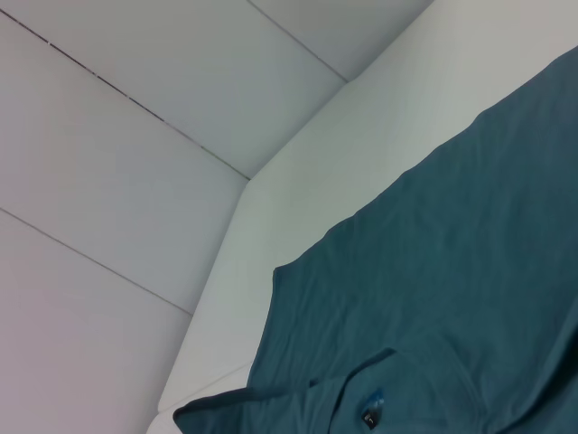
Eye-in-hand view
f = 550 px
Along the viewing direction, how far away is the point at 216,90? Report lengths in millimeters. 1150
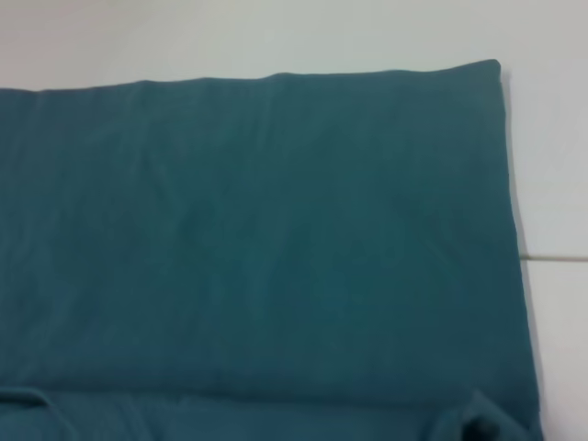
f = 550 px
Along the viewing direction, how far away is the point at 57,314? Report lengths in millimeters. 320
